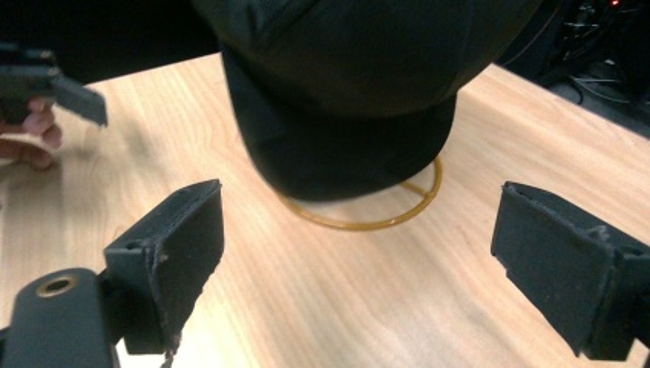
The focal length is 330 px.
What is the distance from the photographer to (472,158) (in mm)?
314

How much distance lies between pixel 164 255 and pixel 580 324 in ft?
0.275

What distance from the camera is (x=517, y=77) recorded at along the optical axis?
424mm

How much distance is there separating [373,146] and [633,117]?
174.1 cm

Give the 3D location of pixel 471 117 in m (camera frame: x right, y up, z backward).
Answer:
(0.160, 0.072, -0.363)

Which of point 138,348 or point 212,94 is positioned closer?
point 138,348

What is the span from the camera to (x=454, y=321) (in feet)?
0.680

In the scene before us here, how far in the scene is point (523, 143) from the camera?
0.331 metres

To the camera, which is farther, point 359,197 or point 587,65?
point 587,65

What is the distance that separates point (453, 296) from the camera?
218 mm

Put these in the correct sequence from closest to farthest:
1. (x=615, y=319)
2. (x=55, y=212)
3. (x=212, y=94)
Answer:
(x=615, y=319)
(x=55, y=212)
(x=212, y=94)

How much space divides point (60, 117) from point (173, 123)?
0.126 meters

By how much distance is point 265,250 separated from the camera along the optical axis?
0.793 feet

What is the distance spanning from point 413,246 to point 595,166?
0.678ft

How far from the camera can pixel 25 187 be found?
0.283 metres

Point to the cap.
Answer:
(361,85)

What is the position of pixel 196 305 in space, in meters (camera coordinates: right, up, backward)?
(-0.081, -0.078, -0.212)

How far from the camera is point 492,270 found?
232 millimetres
